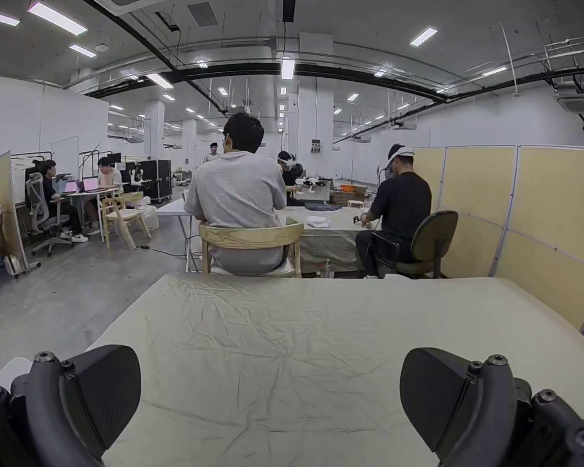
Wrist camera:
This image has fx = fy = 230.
The point at x=427, y=338 is how far from the camera? Tell me briefly.
Depth: 64.3 cm.
Between the point at x=209, y=199 and the point at x=403, y=62, what's closest to the camera? Answer in a sentence.
It's the point at x=209, y=199.
From the camera's point of view, is the point at x=230, y=162 or the point at x=157, y=177 farther away? Answer in a sentence.
The more distant is the point at x=157, y=177.
Depth check: is the point at x=246, y=229 in front of the point at x=340, y=43 from the camera's point of view?
Yep
What is the distance between the point at x=340, y=43 and the point at x=246, y=229, measured point to point? Tell me briefly.
Looks like 768.9 cm.
